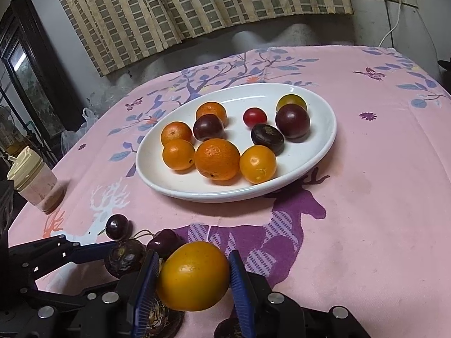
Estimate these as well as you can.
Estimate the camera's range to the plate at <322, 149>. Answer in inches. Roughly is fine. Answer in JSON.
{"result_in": 7}
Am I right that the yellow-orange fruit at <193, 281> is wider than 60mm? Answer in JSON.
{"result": false}
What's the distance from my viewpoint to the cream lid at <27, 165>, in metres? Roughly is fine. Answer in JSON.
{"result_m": 0.31}
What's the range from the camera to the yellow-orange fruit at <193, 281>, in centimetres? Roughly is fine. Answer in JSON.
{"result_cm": 10}
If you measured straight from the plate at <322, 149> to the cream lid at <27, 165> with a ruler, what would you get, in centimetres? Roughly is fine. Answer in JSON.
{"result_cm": 43}
